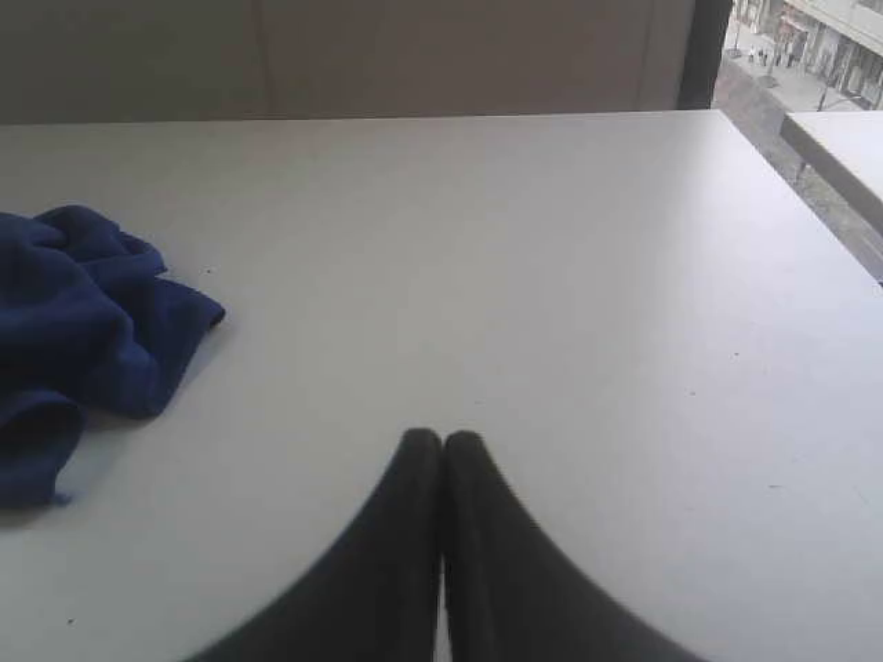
What's the forward offset of the blue towel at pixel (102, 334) from the fingertips along the tool axis? Say it as you would aloud. -> Two hundred thirty-four millimetres
how far left-right is the blue towel relative to the hand
Say it as you would aloud. -> Left by one hundred seventy-five millimetres
